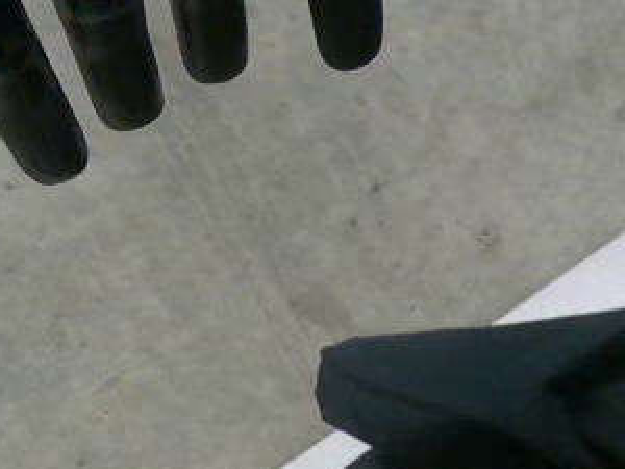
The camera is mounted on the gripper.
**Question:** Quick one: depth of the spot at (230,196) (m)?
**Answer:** 0.721 metres

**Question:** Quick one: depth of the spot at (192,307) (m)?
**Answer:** 0.704 metres

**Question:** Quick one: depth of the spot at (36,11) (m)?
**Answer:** 0.687 metres

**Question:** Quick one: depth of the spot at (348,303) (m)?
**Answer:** 0.744 metres

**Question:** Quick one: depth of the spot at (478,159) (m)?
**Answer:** 0.793 metres

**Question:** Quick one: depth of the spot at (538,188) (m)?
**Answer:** 0.811 metres

